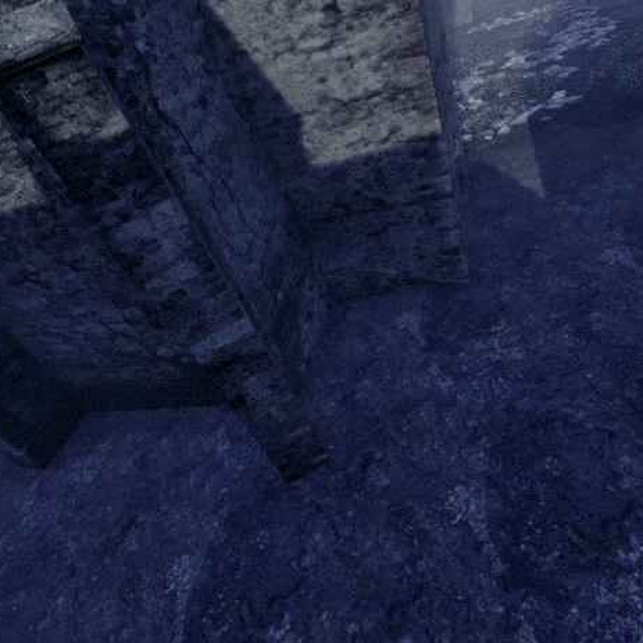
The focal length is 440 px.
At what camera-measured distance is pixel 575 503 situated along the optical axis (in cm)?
416

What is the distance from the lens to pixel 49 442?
7.77 meters

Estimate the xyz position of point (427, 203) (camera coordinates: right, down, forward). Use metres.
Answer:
(1.62, -1.78, 6.73)

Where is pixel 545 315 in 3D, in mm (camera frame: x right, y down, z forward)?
(3234, -72, 6227)

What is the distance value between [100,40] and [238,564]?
213 inches

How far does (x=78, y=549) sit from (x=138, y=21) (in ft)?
20.8

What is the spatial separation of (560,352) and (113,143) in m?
5.44

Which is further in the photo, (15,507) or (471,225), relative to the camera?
(471,225)

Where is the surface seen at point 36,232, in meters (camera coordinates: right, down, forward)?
(-3.49, -1.09, 5.73)

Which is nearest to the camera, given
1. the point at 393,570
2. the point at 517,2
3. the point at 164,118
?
the point at 393,570

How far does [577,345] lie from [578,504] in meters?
2.25

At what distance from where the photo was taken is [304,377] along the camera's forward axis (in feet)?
23.0

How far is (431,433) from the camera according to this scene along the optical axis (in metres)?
5.39

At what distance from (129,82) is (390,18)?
3106mm

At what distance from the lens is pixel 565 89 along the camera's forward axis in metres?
12.9

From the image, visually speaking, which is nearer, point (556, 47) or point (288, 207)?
point (288, 207)

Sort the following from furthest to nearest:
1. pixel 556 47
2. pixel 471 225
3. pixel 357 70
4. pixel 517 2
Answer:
pixel 517 2 > pixel 556 47 > pixel 471 225 > pixel 357 70

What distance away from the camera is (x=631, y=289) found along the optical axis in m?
6.02

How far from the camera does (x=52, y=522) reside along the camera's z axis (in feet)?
21.6

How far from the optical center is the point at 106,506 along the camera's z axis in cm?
646

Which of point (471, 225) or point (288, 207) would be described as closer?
point (288, 207)

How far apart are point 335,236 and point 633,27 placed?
15989 mm

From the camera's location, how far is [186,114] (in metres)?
5.17
